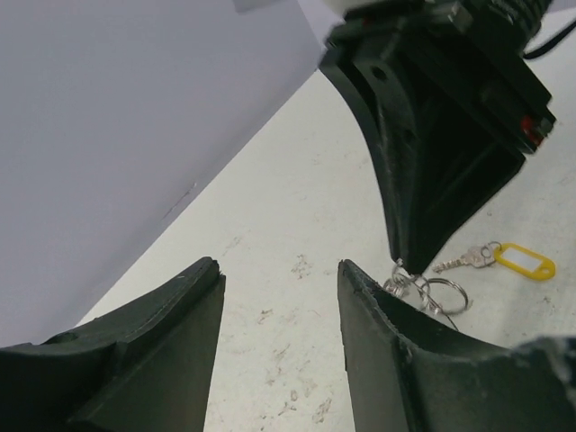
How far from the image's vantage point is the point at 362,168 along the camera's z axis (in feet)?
1.738

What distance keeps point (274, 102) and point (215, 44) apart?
7.14 inches

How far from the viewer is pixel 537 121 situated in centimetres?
17.6

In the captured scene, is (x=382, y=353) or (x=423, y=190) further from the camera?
(x=423, y=190)

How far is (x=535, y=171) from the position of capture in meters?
0.375

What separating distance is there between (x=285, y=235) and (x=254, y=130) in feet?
1.299

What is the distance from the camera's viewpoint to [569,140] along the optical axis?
0.381 meters

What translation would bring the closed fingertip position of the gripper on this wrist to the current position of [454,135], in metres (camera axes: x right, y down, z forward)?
(0.081, -0.056, 0.031)

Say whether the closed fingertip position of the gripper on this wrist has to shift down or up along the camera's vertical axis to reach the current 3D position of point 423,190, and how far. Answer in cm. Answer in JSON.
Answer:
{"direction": "up", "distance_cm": 3.1}

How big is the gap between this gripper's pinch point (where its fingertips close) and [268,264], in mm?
338

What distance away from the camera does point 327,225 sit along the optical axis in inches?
18.92

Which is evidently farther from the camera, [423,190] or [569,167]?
[569,167]

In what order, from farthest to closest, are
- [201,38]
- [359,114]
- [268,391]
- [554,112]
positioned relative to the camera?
[201,38] → [554,112] → [268,391] → [359,114]

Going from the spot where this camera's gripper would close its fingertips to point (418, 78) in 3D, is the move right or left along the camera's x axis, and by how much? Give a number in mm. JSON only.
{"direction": "right", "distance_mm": 57}

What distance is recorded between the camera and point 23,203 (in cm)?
58.8

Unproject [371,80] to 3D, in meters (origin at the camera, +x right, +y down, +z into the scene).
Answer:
(0.036, -0.058, 0.166)

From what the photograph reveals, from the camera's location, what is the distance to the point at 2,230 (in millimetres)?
574

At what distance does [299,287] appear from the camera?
0.428 m

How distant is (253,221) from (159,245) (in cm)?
20.3

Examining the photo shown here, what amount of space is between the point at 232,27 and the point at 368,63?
0.718 m

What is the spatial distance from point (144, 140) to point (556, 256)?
0.636 metres

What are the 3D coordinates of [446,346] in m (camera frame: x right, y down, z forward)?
(0.028, 0.023, 0.067)

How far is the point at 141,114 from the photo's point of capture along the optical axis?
689 mm

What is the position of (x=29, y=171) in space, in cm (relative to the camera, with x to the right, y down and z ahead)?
(-39.1, -6.7, 58.7)

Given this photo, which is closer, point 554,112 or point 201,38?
point 554,112

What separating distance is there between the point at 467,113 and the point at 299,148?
19.76 inches

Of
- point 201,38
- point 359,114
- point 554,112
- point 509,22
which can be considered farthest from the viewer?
point 201,38
